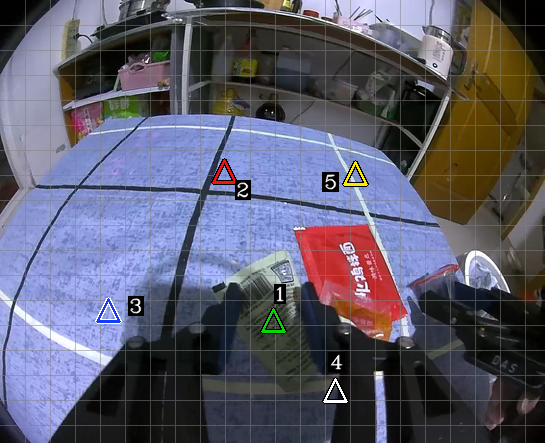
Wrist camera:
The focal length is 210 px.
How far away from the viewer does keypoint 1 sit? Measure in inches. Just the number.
4.6
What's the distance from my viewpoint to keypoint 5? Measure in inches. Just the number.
10.3
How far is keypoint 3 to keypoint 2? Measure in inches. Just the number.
6.7
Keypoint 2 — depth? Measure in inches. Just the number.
8.3
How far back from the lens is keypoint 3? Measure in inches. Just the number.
3.9
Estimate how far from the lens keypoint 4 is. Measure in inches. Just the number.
3.7
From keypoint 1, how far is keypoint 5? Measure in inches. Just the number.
9.0
